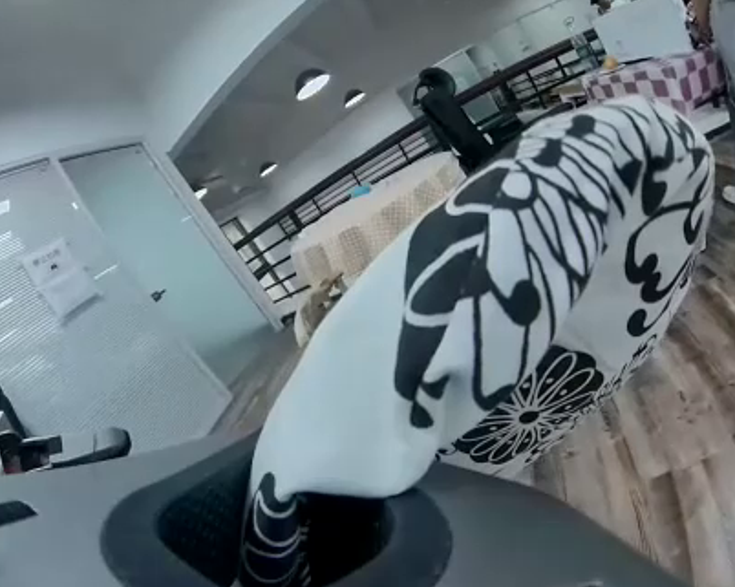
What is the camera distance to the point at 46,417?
30.21 inches

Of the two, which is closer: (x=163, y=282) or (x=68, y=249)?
(x=68, y=249)

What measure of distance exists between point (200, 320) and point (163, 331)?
0.43m

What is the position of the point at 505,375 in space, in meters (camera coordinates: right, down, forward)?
(0.034, 0.019, 0.066)

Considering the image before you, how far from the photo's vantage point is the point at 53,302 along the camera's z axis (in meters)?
0.96

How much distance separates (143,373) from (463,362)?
6.676ft

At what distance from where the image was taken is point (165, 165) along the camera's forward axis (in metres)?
2.05

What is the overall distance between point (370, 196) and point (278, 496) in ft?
4.83

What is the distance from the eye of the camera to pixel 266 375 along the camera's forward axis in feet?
6.66

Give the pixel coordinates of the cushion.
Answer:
(521,293)

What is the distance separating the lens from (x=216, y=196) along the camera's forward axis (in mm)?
4901

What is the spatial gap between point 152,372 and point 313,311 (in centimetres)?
148.6

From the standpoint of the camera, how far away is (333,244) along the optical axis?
1.14 m

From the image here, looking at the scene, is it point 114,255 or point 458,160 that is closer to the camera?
point 458,160

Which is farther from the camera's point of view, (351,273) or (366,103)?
(366,103)

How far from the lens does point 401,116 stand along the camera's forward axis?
5.66 m

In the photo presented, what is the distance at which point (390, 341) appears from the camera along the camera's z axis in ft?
0.22

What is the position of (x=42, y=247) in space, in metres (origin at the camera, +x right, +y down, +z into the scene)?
(-1.941, -0.311, 0.948)
